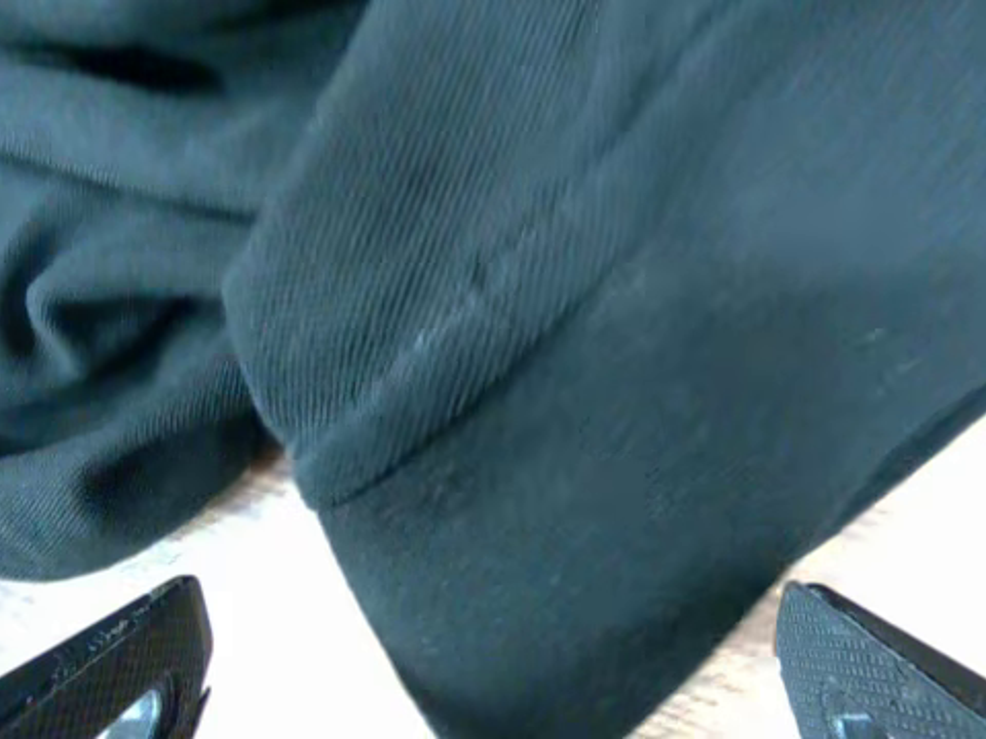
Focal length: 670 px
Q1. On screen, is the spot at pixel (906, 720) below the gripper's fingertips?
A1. yes

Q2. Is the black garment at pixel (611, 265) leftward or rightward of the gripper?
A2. right

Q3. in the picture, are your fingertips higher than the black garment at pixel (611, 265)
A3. no

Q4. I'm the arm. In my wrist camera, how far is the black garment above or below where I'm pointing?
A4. up: 1.6 in

